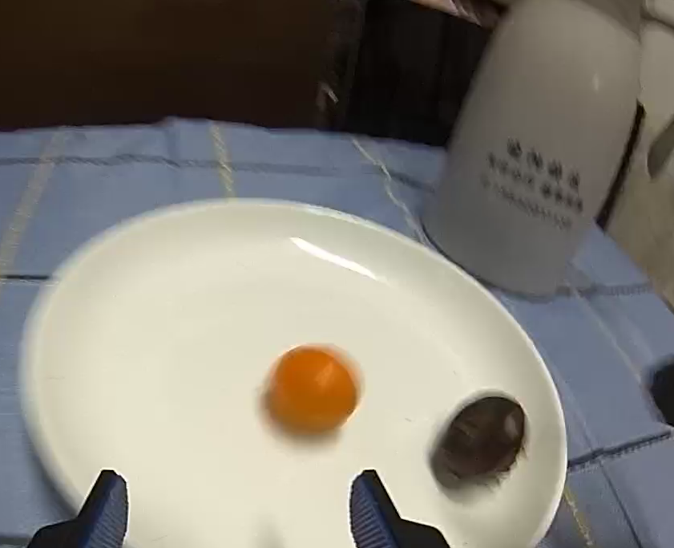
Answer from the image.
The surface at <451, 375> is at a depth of 272 millimetres.
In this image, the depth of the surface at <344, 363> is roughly 208 millimetres.
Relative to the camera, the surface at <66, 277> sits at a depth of 207 millimetres.
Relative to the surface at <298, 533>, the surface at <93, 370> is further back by 26 millimetres.
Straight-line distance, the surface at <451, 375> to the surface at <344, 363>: 91 millimetres.
